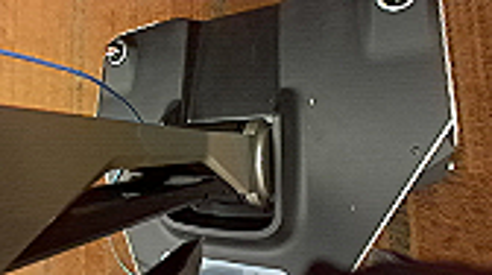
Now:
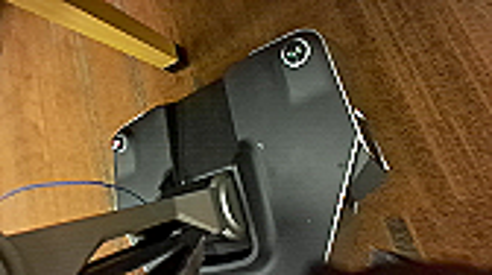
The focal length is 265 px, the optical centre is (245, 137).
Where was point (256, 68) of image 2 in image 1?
[331, 1]
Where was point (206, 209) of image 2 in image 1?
[239, 160]
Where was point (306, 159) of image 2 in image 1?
[370, 131]
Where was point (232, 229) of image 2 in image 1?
[259, 194]
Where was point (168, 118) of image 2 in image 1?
[188, 37]
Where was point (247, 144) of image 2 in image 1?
[293, 95]
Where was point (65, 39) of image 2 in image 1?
out of view
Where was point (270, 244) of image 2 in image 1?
[295, 223]
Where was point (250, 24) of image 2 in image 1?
out of view
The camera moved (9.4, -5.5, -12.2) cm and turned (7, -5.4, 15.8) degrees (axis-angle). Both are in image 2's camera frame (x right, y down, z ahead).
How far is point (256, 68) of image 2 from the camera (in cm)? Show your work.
In image 1: (331, 1)
Lens distortion: small
With the camera's turn undone = (331, 1) rotated by (-7, 5.4, -15.8) degrees = (318, 16)
Disparity in x = 318 − 256 = 62 px
Pixels from centre = 318 − 245 = 73 px
Depth = (focal length × move right − pixels from centre × move ahead) / disparity = (265 × 9.4 − 73 × (-12.2)) / 62 = (2491 − (-890.6)) / 62 = 3381.6 / 62 = 54.5 cm
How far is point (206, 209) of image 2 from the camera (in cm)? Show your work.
In image 1: (239, 160)
Lens distortion: small
With the camera's turn undone = (239, 160) rotated by (-7, 5.4, -15.8) degrees = (275, 190)
Disparity in x = 275 − 206 = 69 px
Pixels from centre = 275 − 245 = 30 px
Depth = (focal length × move right − pixels from centre × move ahead) / disparity = (265 × 9.4 − 30 × (-12.2)) / 69 = (2491 − (-366)) / 69 = 2857 / 69 = 41.4 cm
